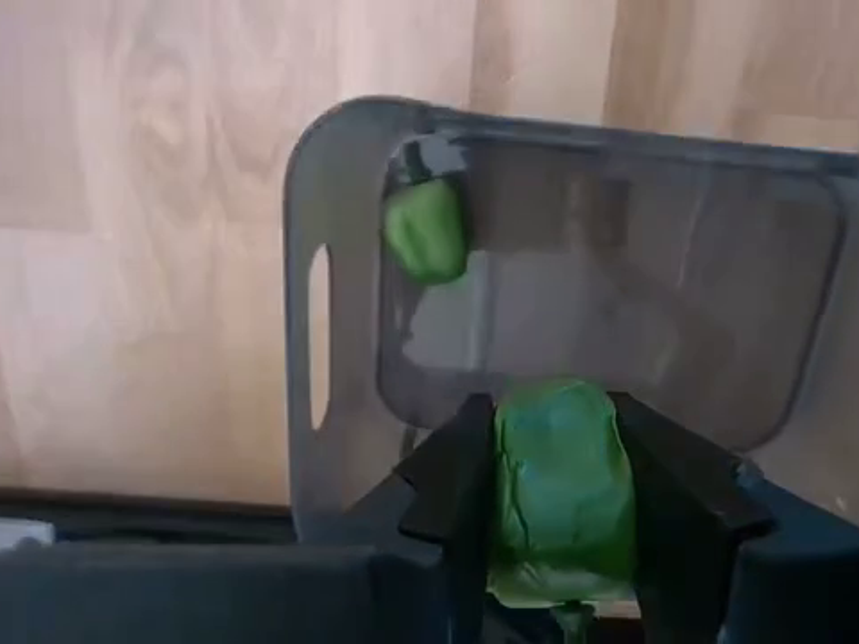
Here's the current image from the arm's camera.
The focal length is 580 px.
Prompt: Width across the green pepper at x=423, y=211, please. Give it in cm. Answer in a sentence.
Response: Width-wise, the green pepper at x=423, y=211 comes in at 2.6 cm.

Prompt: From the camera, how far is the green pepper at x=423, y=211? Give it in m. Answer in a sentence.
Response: The green pepper at x=423, y=211 sits 0.193 m from the camera.

